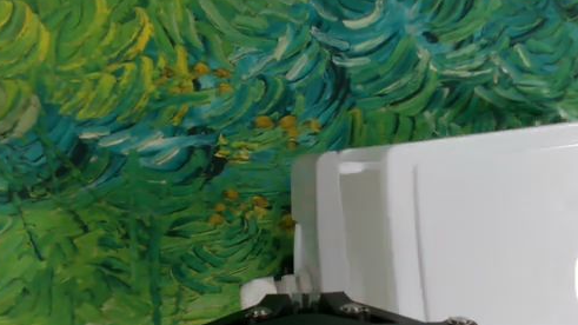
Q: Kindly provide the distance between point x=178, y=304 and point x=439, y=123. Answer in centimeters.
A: 26.9 centimeters
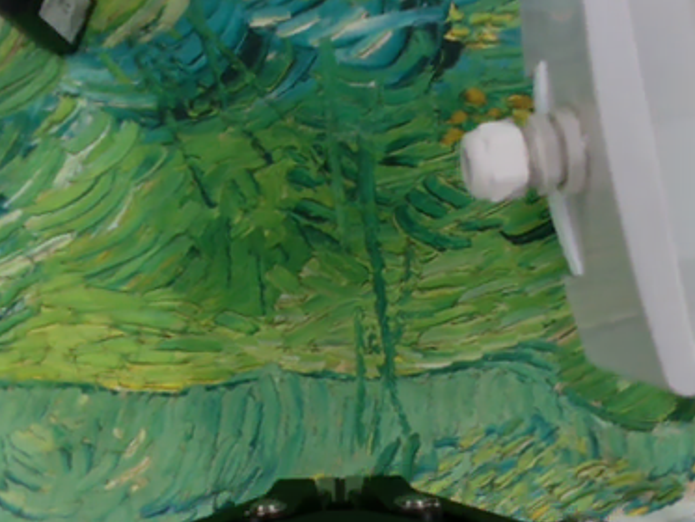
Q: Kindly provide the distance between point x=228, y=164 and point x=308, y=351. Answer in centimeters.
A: 10.6 centimeters
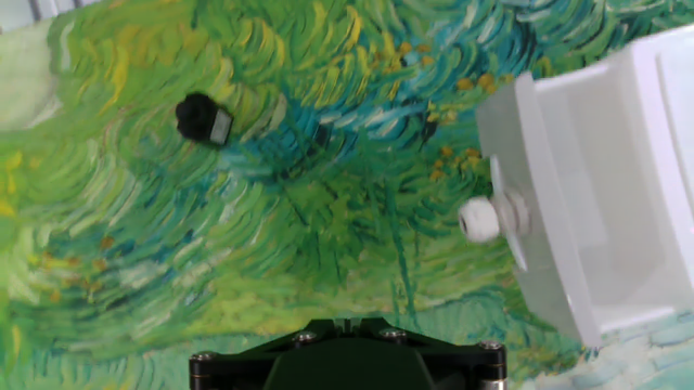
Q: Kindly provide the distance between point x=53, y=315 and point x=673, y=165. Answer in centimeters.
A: 50.2 centimeters
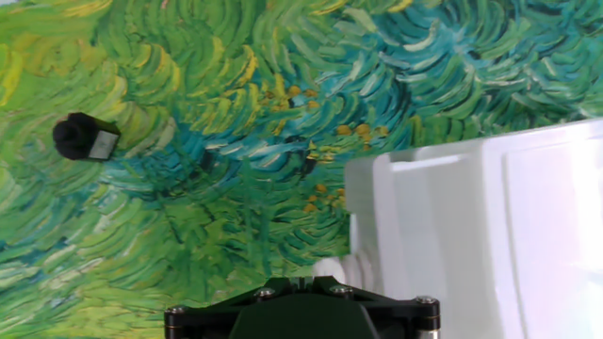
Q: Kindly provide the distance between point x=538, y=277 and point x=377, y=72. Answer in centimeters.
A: 26.0 centimeters
